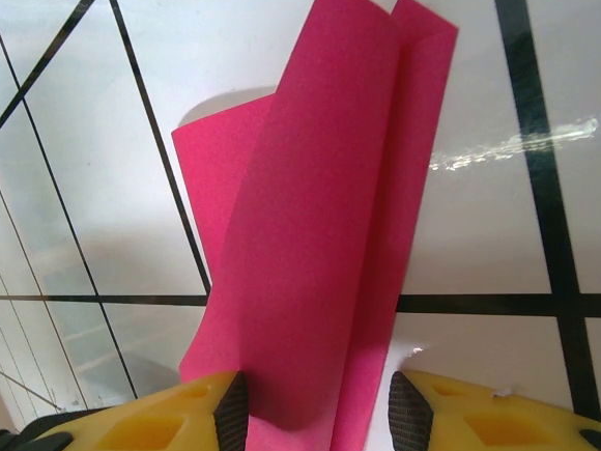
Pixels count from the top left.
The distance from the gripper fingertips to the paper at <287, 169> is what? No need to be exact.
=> approximately 0.05 metres
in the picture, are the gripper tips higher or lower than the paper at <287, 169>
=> lower
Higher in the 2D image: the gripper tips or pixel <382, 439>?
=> the gripper tips
